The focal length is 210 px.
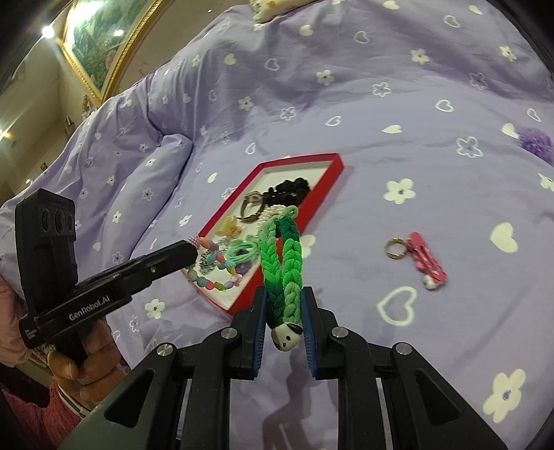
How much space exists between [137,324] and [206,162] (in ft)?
1.766

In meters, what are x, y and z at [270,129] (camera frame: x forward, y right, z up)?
(0.506, -0.028, 0.283)

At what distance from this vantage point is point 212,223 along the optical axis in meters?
0.414

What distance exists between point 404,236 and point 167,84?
0.900 meters

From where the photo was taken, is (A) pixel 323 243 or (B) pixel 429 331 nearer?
(B) pixel 429 331

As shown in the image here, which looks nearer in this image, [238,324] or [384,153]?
[238,324]

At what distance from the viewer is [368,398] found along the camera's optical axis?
0.046m

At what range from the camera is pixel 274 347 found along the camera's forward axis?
0.176m

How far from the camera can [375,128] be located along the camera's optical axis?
32.4 centimetres

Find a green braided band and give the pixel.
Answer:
(281,262)

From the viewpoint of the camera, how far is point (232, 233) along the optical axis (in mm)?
364

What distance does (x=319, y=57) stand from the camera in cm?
37.9

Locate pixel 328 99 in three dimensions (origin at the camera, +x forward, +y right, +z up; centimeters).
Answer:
(42.5, 11.3, 33.2)

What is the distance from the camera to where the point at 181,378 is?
6.3 cm

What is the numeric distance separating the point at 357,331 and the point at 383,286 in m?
0.048

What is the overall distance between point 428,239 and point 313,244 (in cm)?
13.7

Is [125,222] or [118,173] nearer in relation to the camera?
[125,222]

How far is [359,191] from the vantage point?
27.5cm
